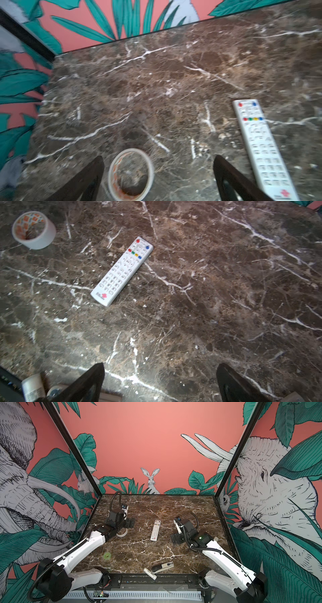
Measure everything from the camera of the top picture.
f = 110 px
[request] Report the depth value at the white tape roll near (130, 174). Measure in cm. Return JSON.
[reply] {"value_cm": 24.8}
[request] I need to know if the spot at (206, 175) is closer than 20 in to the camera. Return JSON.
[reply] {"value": true}
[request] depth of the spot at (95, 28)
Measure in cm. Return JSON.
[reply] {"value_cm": 41.6}
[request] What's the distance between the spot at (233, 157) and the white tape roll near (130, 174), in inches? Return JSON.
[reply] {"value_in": 8.7}
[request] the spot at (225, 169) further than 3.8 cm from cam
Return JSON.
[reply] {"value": true}
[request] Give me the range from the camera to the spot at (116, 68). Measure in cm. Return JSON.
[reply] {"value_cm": 37.7}
